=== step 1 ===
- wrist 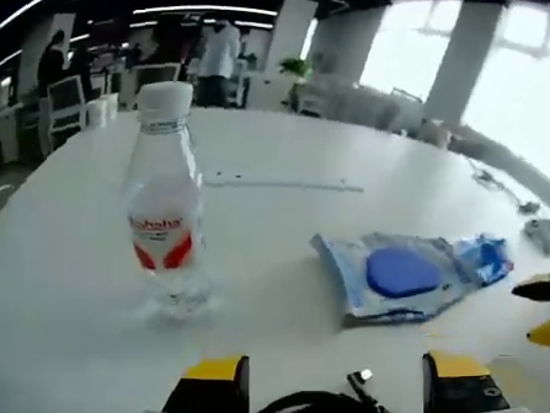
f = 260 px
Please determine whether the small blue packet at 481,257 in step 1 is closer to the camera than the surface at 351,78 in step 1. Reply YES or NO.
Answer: YES
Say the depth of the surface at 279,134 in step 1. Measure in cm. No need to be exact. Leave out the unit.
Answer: 70
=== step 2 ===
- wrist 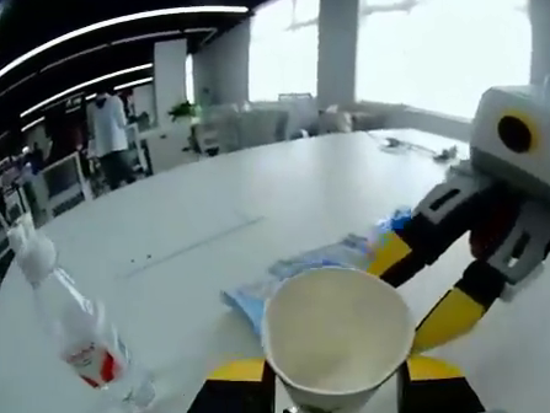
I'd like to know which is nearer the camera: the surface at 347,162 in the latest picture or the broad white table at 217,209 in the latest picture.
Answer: broad white table at 217,209 in the latest picture
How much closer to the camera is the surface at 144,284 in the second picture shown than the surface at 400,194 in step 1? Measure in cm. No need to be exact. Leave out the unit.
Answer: 15
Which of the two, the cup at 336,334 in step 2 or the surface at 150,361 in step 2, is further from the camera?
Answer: surface at 150,361 in step 2
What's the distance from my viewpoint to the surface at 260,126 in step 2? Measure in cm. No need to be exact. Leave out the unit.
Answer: 152
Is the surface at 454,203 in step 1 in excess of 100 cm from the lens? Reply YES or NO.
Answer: NO
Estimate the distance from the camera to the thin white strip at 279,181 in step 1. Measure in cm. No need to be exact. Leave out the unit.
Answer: 45
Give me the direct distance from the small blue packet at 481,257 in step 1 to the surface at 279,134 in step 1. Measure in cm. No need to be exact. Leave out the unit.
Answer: 57
